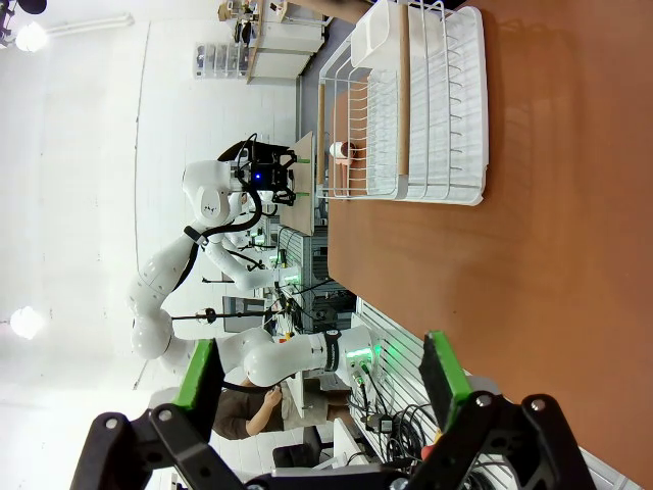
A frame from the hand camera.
1. Point x=201, y=123 and point x=485, y=346: which is further from the camera?
Point x=201, y=123.
2. the depth at point x=556, y=86? [feet] A rough figure will do.
1 foot.
3. Point x=100, y=342 is less than 7.3 feet from camera, true? (yes/no)
No.
4. How far from the camera would you say point x=254, y=85 is? [feet] A rough figure will do.
11 feet.
5. Say whether point x=534, y=189 is located less than 2 feet from the camera that shot this. (yes/no)
Yes.
6. i need the depth for point x=107, y=331
[feet] A rough figure will do.
10 feet.
7. Can you measure point x=100, y=342 to point x=201, y=123? [feet] A rough figure will do.
8 feet.
